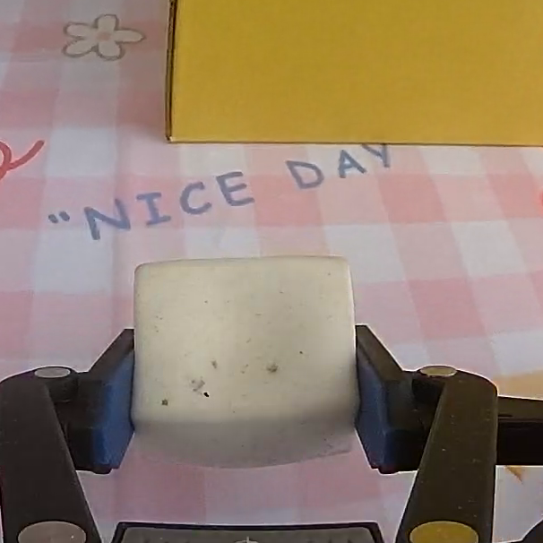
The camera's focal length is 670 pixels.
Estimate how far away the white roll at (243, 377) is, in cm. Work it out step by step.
Real span ~ 4.4 cm
Opposite edges: (239, 259), (246, 466)
Apparent span = sqrt((246 - 239)**2 + (466 - 259)**2) = 207 px
Distance from the camera = focal length * real span / apparent span = 670 * 4.4 / 207 = 14.2 cm
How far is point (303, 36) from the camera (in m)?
0.23
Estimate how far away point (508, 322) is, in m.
0.23
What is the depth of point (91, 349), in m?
0.20
